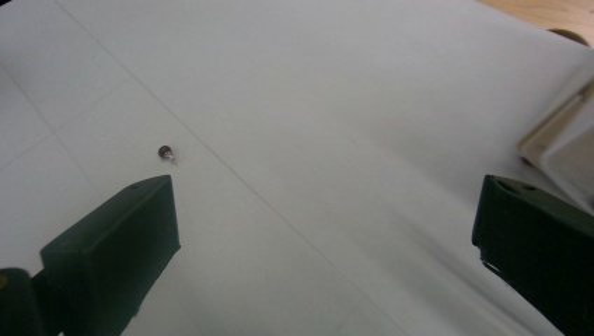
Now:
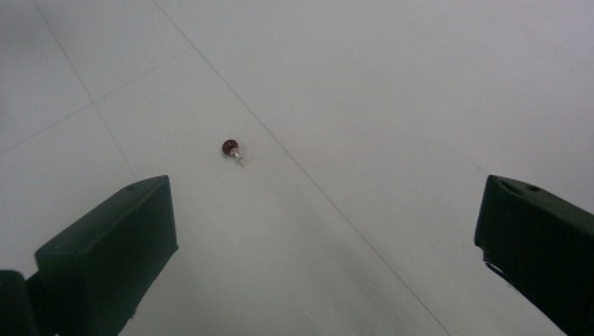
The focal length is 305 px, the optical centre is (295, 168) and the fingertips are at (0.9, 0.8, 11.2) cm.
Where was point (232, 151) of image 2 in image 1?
[166, 154]
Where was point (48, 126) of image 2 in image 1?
[18, 157]
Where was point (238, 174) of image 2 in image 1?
[174, 172]
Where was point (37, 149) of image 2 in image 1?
[10, 176]
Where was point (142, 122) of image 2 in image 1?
[95, 142]
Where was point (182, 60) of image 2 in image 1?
[124, 88]
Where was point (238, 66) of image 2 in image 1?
[169, 87]
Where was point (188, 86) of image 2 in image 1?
[130, 108]
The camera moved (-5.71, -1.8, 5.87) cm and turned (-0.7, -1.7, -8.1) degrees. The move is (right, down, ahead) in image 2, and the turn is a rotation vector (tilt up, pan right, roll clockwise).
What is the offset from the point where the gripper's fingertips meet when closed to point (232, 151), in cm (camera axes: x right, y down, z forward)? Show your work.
Same point in image 1: (166, 154)
Lens distortion: small
Corrected for the turn = (166, 154) rotated by (0.7, 1.7, 8.1) degrees = (180, 133)
Parallax in x = 180 − 232 = -52 px
Pixels from centre = 180 − 295 = -115 px
Depth = (focal length × move right − pixels from centre × move ahead) / parallax = (305 × (-5.71) − (-115) × 5.87) / (-52) = (-1741.55 − (-675.05)) / (-52) = -1066.5 / (-52) = 20.5 cm
Right of the camera = (x − centre x) × depth / focal length = (232 − 295) × 20.5 / 305 = -4.2 cm
Down from the camera = (y − centre y) × depth / focal length = (151 − 168) × 20.5 / 305 = -1.1 cm
Offset = (right, down, depth) − fingertips = (-4.2, -1.1, 20.5) − (0.9, 0.8, 11.2) = (-5.1, -1.9, 9.3) cm
Would the fingertips close on that exact spot? no
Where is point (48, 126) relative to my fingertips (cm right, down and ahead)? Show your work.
Same point in image 1: (18, 157)
Lens distortion: small
Corrected for the turn = (18, 157) rotated by (0.7, 1.7, 8.1) degrees = (38, 116)
Parallax in x = 38 − 48 = -10 px
Pixels from centre = 38 − 295 = -257 px
Depth = (focal length × move right − pixels from centre × move ahead) / parallax = (305 × (-5.71) − (-257) × 5.87) / (-10) = (-1741.55 − (-1508.59)) / (-10) = -232.96 / (-10) = 23.3 cm
Right of the camera ≈ -19.1 cm
Down from the camera ≈ -3.2 cm
Offset = (right, down, depth) − fingertips = (-19.1, -3.2, 23.3) − (0.9, 0.8, 11.2) = (-20.0, -4.0, 12.1) cm
Would the fingertips close on that exact spot? no
